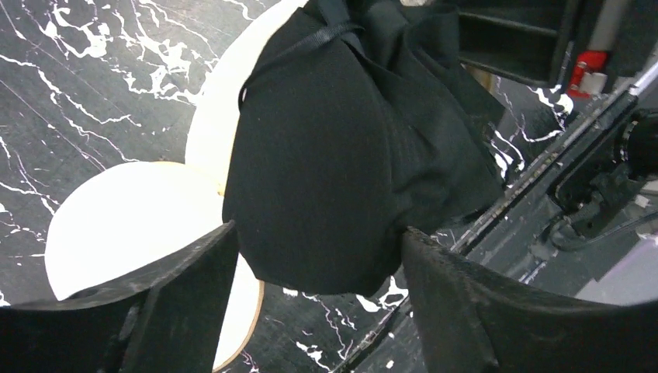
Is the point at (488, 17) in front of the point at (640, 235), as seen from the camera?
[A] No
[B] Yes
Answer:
B
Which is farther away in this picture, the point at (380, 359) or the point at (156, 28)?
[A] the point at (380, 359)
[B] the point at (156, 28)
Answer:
A
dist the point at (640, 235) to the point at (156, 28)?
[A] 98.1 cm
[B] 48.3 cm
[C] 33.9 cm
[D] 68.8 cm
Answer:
B
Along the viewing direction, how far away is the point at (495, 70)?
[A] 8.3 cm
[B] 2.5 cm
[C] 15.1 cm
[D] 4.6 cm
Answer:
C
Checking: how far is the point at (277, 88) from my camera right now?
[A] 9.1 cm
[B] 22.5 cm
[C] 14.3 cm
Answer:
C
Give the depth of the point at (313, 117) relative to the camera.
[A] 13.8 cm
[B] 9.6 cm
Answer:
A
